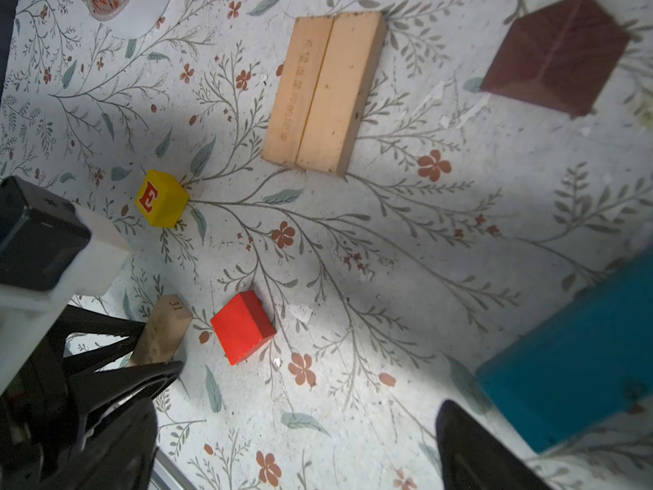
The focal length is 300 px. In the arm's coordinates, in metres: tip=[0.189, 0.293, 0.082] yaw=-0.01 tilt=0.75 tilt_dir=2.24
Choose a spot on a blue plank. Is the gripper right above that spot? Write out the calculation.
Blue plank: at (625, 326)
Going straight down, the gripper lands at: (362, 360)
Error right in the picture ≈ 0.095 m
Error up in the picture ≈ 0.025 m
Picture right, in the arm's axes = (cos(yaw), sin(yaw)) = (cos(-0.01), sin(-0.01)) = (1.000, -0.010)
Picture up, in the arm's axes = (-sin(yaw), cos(yaw)) = (0.010, 1.000)
Move = error right * picture right + error up * picture up = 0.095 * (1.000, -0.010) + 0.025 * (0.010, 1.000) = (0.095, 0.024) m
New position = tip + move = (0.189, 0.293) + (0.095, 0.024) = (0.284, 0.317) m
Distance to move = sqrt(0.095^2 + 0.024^2) = 0.098 m
Lined up (within 0.02 m)? 0.098 >= 0.02, so no
